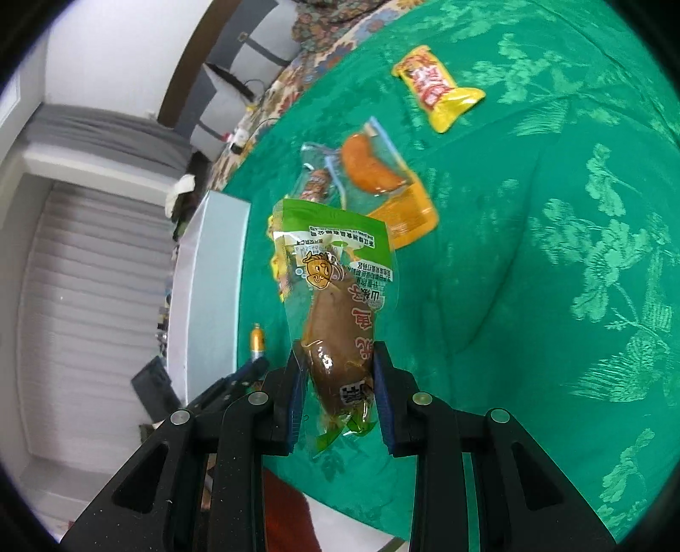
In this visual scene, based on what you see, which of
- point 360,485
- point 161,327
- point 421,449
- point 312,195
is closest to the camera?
point 421,449

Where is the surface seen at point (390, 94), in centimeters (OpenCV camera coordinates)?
(6.2, -21.6, 24.2)

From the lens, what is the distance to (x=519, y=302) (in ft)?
0.418

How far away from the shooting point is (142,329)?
2343 millimetres

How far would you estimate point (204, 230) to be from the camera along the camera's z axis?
44.1 centimetres

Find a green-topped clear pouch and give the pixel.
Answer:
(335, 297)

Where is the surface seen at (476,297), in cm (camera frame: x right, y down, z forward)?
(8.8, 1.0, 15.0)

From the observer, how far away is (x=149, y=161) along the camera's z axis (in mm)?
1410

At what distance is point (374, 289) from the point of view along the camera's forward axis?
123 mm

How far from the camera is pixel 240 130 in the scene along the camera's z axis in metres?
0.977

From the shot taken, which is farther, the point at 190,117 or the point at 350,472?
the point at 190,117

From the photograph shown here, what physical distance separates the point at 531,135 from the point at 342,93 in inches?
11.68

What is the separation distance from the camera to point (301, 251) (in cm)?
11.8

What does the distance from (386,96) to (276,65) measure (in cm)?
104.6

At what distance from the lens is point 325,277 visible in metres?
0.116

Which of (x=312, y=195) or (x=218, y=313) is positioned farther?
(x=218, y=313)

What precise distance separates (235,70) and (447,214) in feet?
4.539

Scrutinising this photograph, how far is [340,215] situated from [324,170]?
0.599 feet
